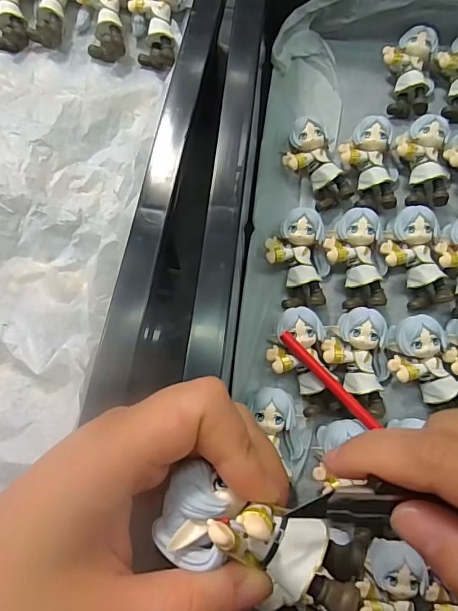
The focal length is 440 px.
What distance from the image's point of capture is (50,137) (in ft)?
0.879

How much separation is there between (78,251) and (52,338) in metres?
0.055

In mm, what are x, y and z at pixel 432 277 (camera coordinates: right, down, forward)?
(123, -17, 266)

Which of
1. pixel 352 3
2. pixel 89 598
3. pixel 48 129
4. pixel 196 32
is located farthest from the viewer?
pixel 352 3

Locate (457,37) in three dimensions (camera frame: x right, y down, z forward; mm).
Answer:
(159, -187, 307)

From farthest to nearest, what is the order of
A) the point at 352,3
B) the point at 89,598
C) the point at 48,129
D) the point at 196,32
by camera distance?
the point at 352,3, the point at 48,129, the point at 196,32, the point at 89,598

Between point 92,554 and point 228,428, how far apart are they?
0.160 feet

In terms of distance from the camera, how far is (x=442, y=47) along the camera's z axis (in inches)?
12.29

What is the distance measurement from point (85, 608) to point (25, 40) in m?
0.337

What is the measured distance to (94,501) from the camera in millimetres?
119

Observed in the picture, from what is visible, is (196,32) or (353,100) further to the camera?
(353,100)

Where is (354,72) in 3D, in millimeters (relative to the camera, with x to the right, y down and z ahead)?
(93, -174, 329)

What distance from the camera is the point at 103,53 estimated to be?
29.7 centimetres

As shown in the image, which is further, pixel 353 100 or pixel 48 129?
pixel 353 100

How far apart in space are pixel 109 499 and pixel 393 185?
10.75 inches

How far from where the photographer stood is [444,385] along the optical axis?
0.251m

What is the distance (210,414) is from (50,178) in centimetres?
20.7

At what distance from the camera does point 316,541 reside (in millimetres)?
128

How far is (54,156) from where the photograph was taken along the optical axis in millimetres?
270

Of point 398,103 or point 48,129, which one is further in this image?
point 398,103

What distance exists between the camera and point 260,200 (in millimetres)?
299

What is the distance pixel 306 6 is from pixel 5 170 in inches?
9.01

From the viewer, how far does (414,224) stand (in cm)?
27.0
